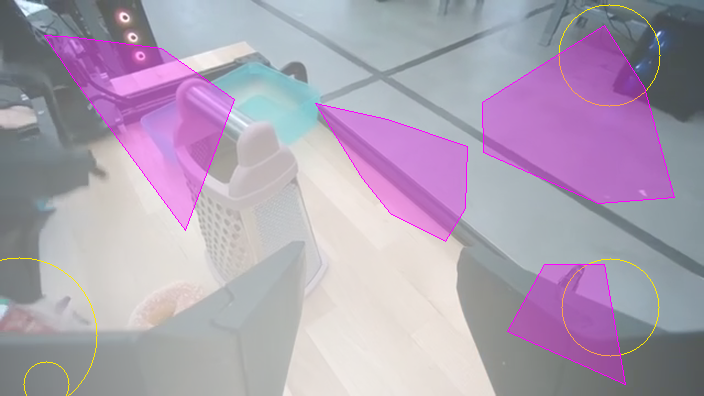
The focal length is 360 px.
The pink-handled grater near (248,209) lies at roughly 1.0 feet from the camera.
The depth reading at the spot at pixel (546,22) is 10.4 feet.
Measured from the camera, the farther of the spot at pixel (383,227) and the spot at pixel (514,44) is the spot at pixel (514,44).
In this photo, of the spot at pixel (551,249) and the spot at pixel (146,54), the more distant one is the spot at pixel (146,54).
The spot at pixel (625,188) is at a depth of 6.0 feet.
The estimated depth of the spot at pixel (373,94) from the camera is 7.6 feet.
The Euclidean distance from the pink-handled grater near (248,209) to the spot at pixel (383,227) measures 0.8 feet.
